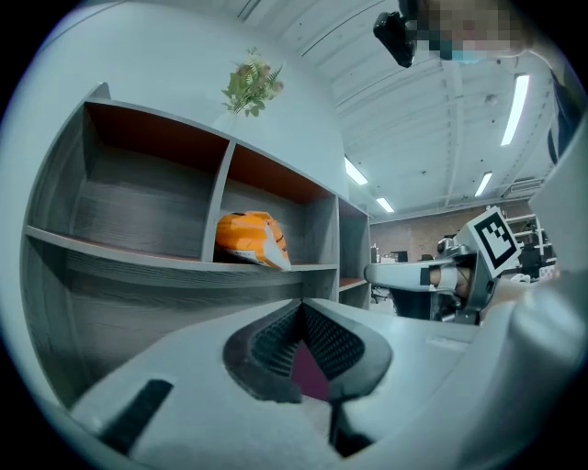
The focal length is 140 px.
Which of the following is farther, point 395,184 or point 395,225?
point 395,225

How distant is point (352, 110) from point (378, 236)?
4287 mm

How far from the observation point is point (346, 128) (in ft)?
5.51

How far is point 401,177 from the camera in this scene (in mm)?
2576

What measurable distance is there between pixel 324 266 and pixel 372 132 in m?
2.36

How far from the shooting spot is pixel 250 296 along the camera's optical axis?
0.33m

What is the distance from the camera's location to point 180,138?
6.80 inches

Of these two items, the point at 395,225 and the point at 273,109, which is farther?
the point at 395,225

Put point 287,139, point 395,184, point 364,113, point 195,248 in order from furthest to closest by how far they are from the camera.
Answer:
point 395,184 > point 364,113 > point 287,139 > point 195,248

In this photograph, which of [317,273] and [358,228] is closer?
[317,273]

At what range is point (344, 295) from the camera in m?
0.58

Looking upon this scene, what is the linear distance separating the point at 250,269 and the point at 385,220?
5.39 metres

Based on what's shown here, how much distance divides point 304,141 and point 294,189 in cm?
33.3

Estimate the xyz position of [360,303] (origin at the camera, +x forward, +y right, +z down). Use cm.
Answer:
(52.8, 27.5, 29.8)

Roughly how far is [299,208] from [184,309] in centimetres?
42.8

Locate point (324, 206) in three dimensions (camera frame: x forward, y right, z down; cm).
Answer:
(42.5, 8.9, -8.9)

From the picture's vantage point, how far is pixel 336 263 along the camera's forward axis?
1.195 feet

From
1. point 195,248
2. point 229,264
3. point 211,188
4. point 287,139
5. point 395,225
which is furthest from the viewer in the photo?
point 395,225

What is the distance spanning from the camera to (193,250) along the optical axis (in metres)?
0.25

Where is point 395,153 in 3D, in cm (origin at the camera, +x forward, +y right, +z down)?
(197.3, 177.7, -144.9)

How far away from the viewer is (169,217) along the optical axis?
8.84 inches

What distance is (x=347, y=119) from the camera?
60.17 inches

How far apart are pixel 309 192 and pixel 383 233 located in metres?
5.16
